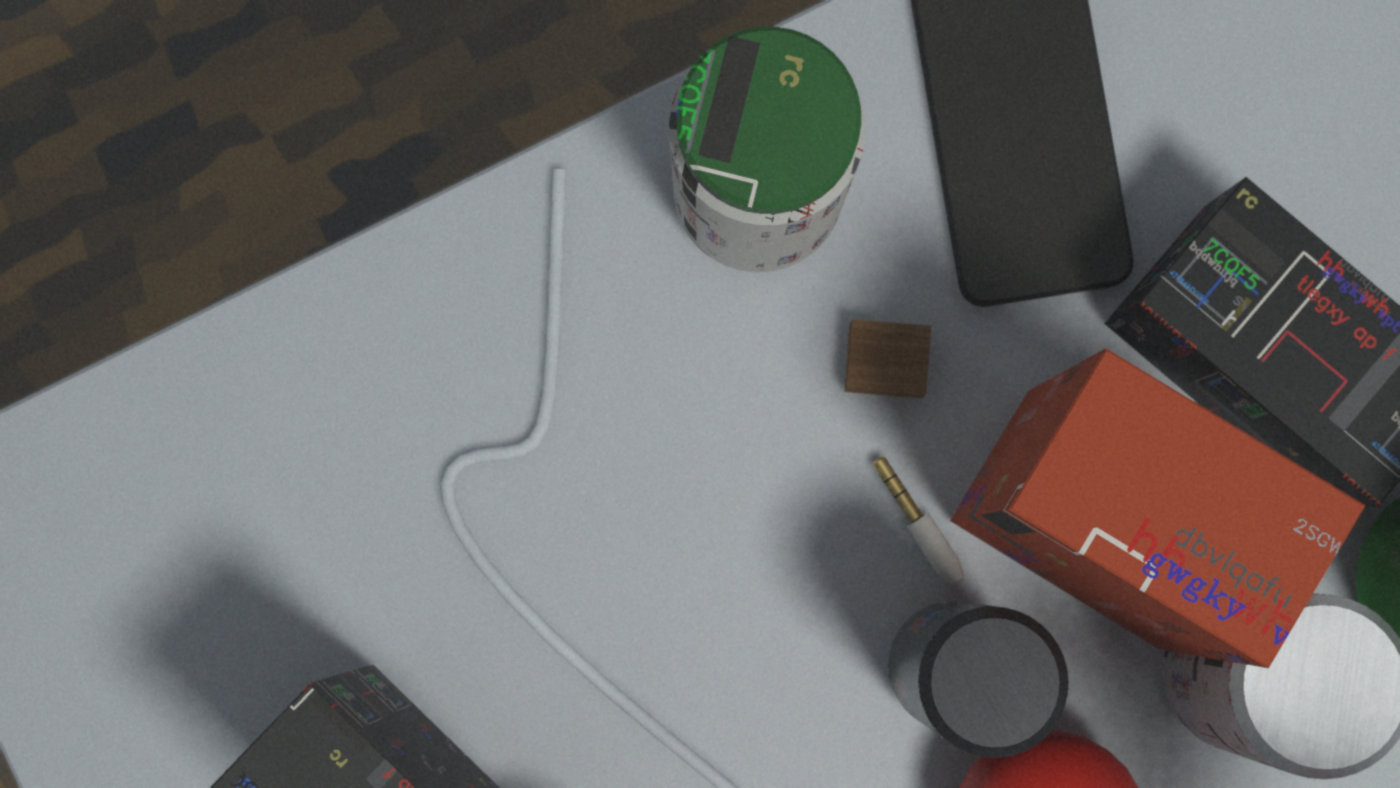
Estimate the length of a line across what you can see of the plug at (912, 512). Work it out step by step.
Real size ≈ 5.9 cm
Endpoints: (877, 459), (957, 580)
Size in the image = √((957 − 877)² + (580 − 459)²) = 145 px
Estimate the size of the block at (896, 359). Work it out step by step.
Real size ≈ 3.4 cm
Endpoints: (847, 355), (928, 362)
Size in the image = √((928 − 847)² + (362 − 355)²) = 81 px
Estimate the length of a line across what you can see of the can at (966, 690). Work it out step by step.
Real size ≈ 5.2 cm
Endpoints: (937, 733), (1022, 613)
Size in the image = √((1022 − 937)² + (733 − 613)²) = 147 px
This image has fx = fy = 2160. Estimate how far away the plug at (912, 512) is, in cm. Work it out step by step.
Distance = focal length × real size ÷ size in the image = 2160 × 5.9 ÷ 145 = 87.9 cm
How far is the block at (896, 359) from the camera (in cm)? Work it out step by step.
Distance = focal length × real size ÷ size in the image = 2160 × 3.4 ÷ 81 = 90.7 cm
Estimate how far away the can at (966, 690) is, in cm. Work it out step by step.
Distance = focal length × real size ÷ size in the image = 2160 × 5.2 ÷ 147 = 76.4 cm
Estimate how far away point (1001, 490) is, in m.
0.775
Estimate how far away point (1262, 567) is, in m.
0.719
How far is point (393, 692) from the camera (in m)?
0.871
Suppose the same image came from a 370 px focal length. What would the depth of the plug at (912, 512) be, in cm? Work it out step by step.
Distance = focal length × real size ÷ size in the image = 370 × 5.9 ÷ 145 = 15.1 cm
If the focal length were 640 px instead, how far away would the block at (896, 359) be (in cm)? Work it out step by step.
Distance = focal length × real size ÷ size in the image = 640 × 3.4 ÷ 81 = 26.9 cm
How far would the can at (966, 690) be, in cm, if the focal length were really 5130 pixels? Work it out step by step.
Distance = focal length × real size ÷ size in the image = 5130 × 5.2 ÷ 147 = 181.5 cm
